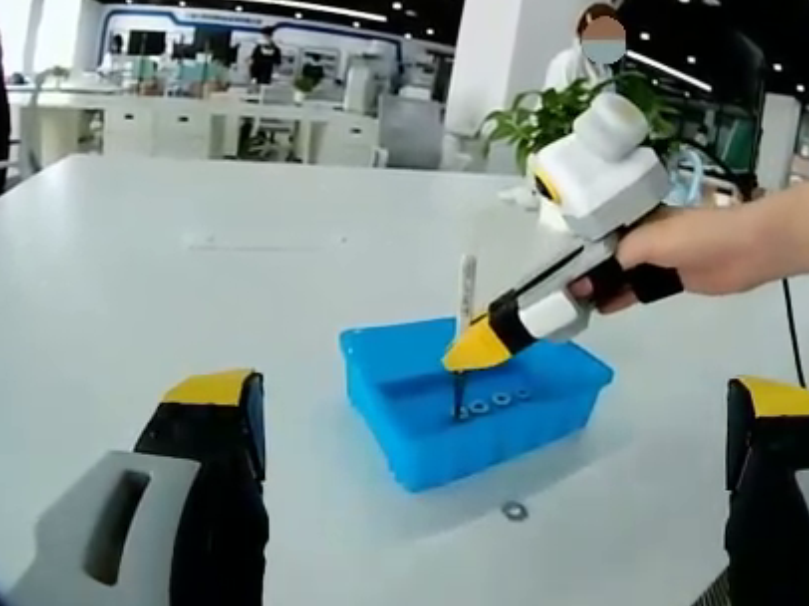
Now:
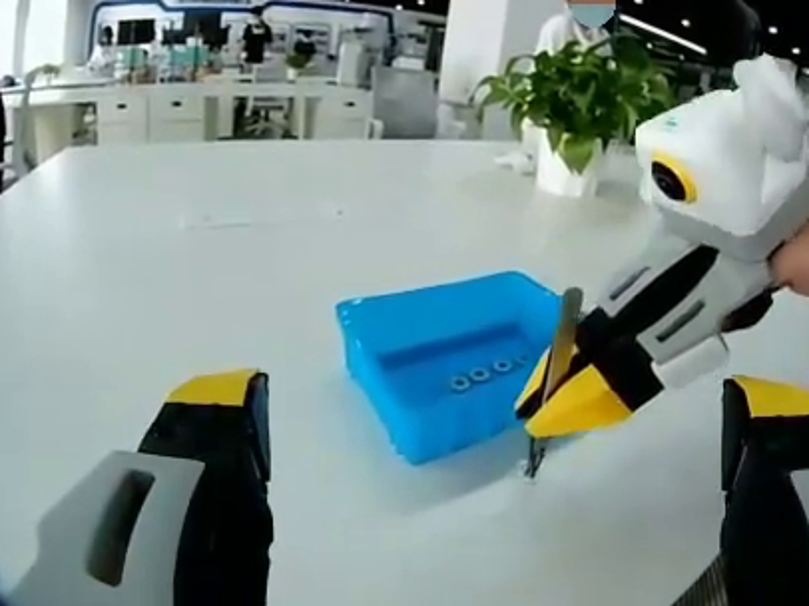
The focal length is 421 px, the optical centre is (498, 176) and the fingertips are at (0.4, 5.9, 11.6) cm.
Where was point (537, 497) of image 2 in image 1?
[536, 524]
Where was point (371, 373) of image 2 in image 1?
[372, 402]
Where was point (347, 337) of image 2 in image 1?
[349, 366]
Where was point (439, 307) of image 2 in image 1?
[440, 340]
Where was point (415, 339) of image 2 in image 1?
[416, 371]
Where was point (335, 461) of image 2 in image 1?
[335, 485]
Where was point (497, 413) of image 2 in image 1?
[497, 444]
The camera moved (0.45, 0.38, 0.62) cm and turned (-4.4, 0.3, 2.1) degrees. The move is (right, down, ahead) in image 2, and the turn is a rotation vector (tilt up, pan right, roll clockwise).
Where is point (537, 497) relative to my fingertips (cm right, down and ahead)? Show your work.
Same point in image 1: (536, 524)
Lens distortion: too large to triangulate
Depth: about 19.0 cm
Right of the camera: about 2.2 cm
Down from the camera: about 18.5 cm
Offset = (right, down, depth) - fingertips = (2.2, 18.5, 19.0) - (0.4, 5.9, 11.6) = (1.8, 12.6, 7.4) cm
Between the fingers? no
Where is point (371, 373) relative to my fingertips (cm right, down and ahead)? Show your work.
Same point in image 1: (372, 402)
Lens distortion: too large to triangulate
Depth: about 22.0 cm
Right of the camera: about -7.5 cm
Down from the camera: about 11.6 cm
Offset = (right, down, depth) - fingertips = (-7.5, 11.6, 22.0) - (0.4, 5.9, 11.6) = (-7.9, 5.7, 10.4) cm
Between the fingers? no
